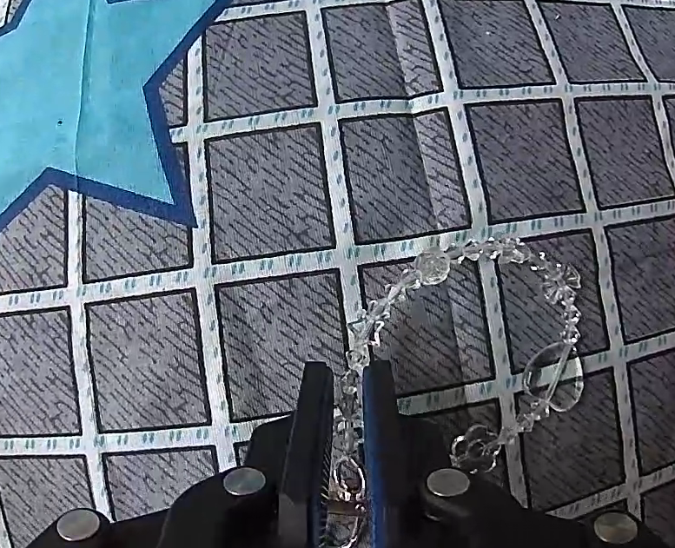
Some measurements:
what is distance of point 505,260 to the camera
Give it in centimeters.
It's 15.0 cm away.
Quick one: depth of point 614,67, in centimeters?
The depth is 16.2 cm.
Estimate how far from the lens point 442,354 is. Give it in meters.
Estimated at 0.145 m.
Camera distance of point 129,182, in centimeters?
Point 129,182 sits about 14.9 cm away.
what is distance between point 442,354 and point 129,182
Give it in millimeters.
About 103 mm.
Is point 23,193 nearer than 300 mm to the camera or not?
yep
